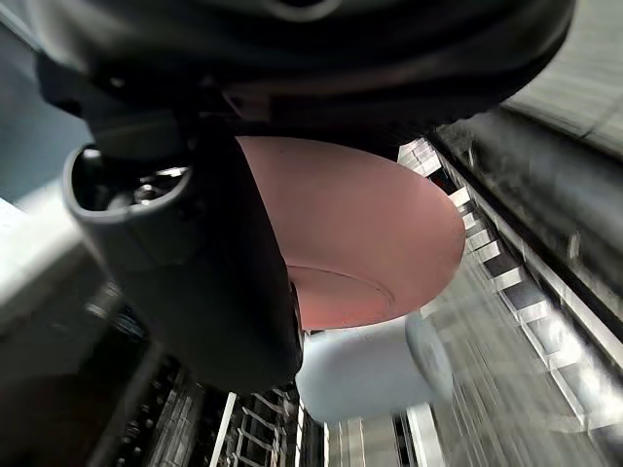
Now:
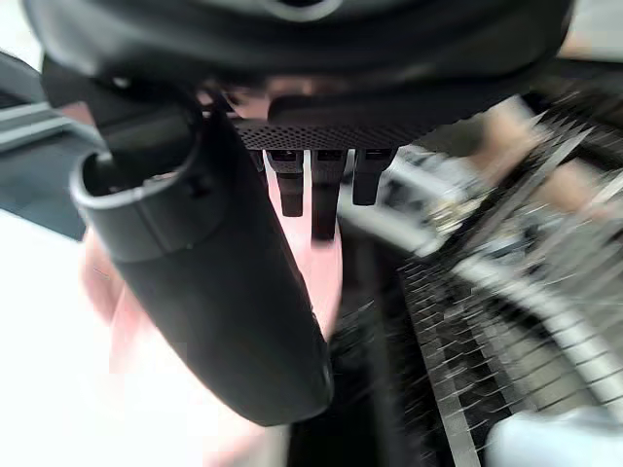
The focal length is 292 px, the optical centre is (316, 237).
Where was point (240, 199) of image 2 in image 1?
on the gripper
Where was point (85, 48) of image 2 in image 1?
on the gripper
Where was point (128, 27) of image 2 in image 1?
on the gripper
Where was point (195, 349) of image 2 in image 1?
on the gripper
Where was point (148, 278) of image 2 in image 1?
on the gripper
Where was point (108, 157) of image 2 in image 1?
on the gripper
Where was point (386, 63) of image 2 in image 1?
on the gripper
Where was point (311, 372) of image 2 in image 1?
on the gripper
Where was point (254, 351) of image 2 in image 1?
on the gripper
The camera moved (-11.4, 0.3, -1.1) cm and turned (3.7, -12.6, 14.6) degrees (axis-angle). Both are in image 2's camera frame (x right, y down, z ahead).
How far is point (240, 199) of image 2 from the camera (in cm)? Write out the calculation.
Match in image 1: it moves with the camera, so can't triangulate
Estimated depth ≈ 5.4 cm
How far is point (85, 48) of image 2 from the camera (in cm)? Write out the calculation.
Match in image 1: it moves with the camera, so can't triangulate
Estimated depth ≈ 4.2 cm
